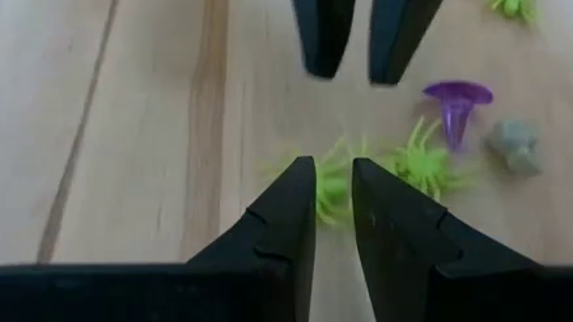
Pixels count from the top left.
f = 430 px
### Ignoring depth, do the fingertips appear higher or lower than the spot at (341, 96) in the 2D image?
lower

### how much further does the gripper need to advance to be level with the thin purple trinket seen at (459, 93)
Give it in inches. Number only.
1.7

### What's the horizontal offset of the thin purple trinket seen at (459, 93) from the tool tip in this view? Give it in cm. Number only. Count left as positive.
-4.6

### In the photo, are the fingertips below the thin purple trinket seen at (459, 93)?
yes

